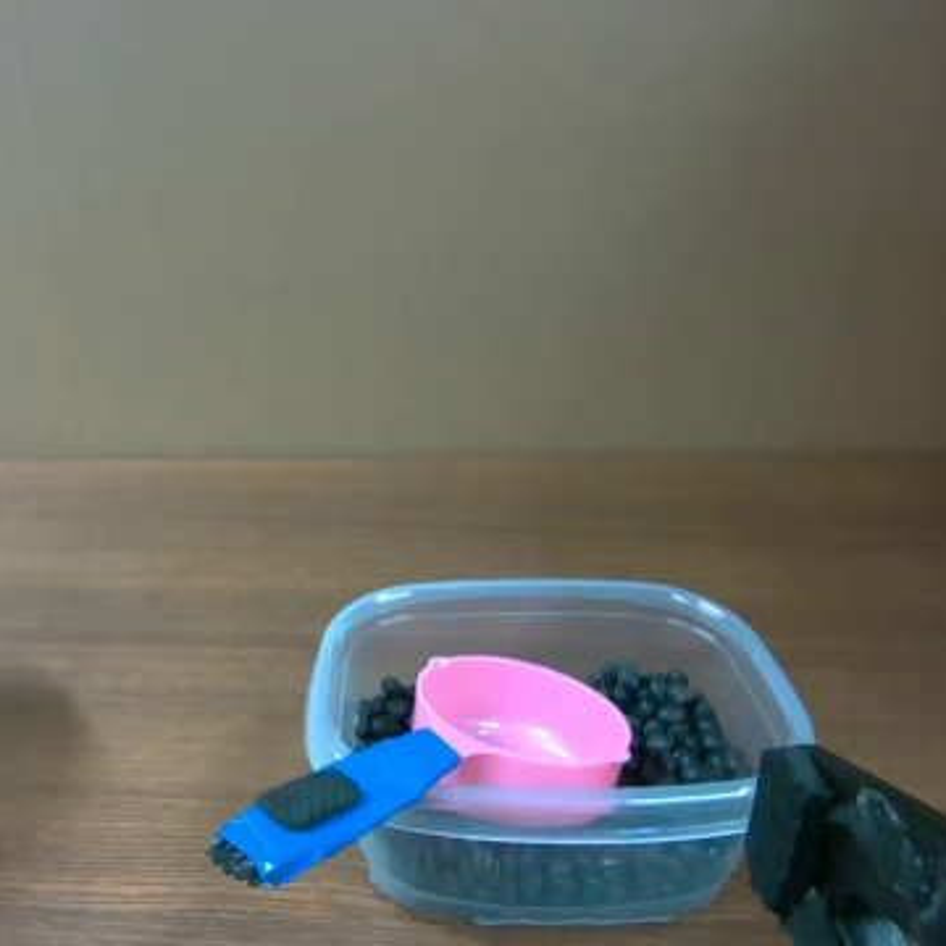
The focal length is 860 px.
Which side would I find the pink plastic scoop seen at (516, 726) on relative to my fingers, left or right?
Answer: right
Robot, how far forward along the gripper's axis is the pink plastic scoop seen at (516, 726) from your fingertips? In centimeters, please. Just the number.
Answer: 18
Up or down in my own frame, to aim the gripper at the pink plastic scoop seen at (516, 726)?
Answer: down
